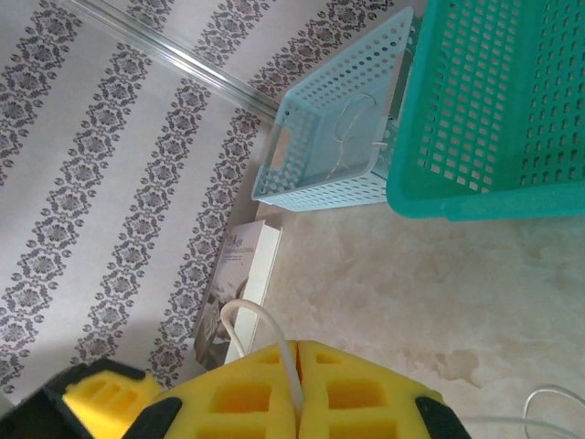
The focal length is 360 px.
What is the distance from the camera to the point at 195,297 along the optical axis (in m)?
0.766

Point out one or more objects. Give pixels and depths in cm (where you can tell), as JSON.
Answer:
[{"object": "thin white cable", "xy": [243, 304]}, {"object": "light blue basket", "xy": [334, 137], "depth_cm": 59.8}]

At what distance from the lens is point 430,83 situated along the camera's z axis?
0.996 ft

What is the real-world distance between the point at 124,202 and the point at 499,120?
0.647 meters

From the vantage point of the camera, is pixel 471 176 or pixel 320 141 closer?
pixel 471 176

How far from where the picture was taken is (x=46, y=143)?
642mm

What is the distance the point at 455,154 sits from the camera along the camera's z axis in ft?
0.992

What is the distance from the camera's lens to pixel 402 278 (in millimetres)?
379

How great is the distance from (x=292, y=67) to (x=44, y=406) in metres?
0.691

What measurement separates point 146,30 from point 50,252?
47.0cm

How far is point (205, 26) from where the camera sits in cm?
67.8

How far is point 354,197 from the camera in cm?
44.9

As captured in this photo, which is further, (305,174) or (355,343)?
(305,174)

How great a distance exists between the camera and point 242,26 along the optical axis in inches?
25.56

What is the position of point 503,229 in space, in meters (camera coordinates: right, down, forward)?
(0.180, 0.005, 0.306)

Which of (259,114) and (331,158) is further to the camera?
(259,114)

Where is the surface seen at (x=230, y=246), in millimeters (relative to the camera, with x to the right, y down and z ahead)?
(-124, 46, 724)

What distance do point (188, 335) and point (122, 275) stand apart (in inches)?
7.26
